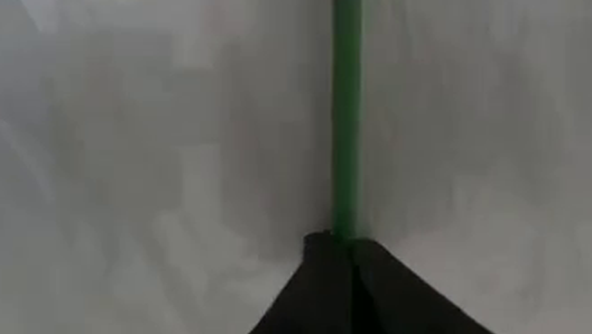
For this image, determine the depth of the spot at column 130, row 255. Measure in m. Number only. 0.116
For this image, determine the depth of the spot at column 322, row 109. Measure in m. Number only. 0.103
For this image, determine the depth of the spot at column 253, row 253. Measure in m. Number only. 0.114
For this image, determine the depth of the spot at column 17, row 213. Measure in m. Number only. 0.115
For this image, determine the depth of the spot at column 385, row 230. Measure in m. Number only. 0.110
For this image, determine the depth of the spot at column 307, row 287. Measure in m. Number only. 0.082
